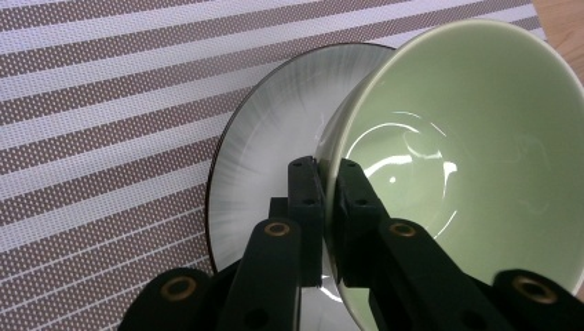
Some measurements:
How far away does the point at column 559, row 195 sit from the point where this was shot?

149mm

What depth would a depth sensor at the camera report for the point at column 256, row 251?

65mm

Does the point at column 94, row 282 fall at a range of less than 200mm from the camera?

yes

